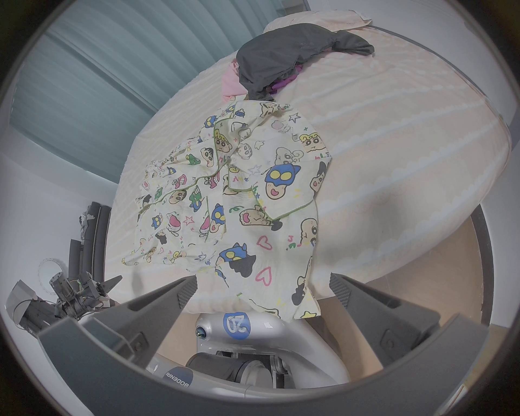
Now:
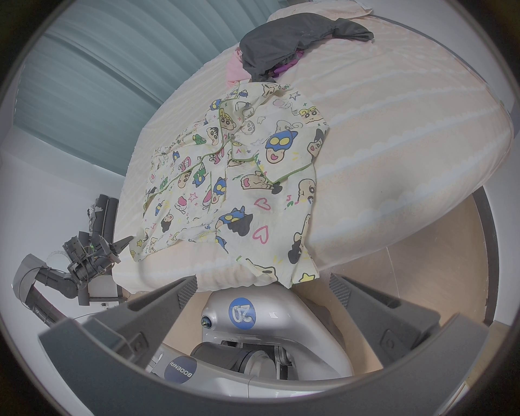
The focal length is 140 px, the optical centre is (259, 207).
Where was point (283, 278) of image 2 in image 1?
[286, 317]
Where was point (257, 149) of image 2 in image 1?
[256, 181]
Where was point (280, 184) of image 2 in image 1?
[280, 219]
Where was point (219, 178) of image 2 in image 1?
[217, 204]
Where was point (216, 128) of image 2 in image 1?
[211, 149]
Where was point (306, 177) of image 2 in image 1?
[309, 217]
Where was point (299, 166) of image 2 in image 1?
[301, 204]
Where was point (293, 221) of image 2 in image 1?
[296, 265]
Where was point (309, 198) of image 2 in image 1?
[312, 240]
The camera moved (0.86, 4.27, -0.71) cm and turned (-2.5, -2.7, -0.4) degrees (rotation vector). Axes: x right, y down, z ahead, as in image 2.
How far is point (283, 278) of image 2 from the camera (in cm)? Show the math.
Same point in image 1: (286, 317)
Lens distortion: too large to triangulate
Estimated depth ~ 15.6 cm
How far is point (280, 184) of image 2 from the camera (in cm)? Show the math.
Same point in image 1: (280, 219)
Lens distortion: small
Without the rotation = (280, 219) rotated by (2.5, 2.7, 0.4) degrees = (287, 213)
Parallax in y = 213 - 184 = 29 px
Pixels from centre = 213 - 207 = 6 px
Depth = (focal length * move down - pixels from centre * move ahead) / parallax = (140 * 4.27 - 6 * (-0.71)) / 29 = (597.8 - (-4.26)) / 29 = 602.06 / 29 = 20.8 cm
